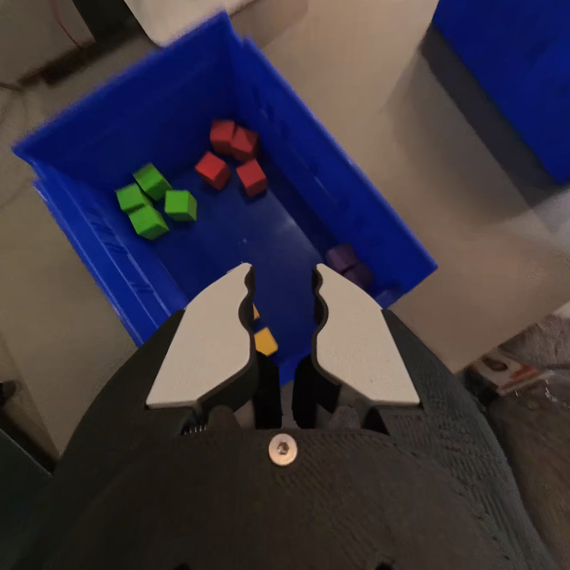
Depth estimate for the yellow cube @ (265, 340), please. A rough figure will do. 10 in
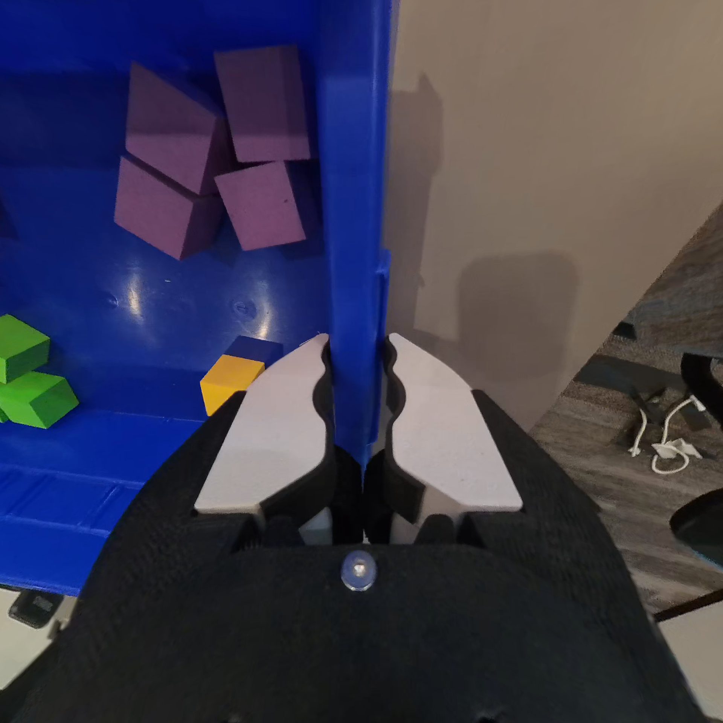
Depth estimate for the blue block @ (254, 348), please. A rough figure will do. 7 in
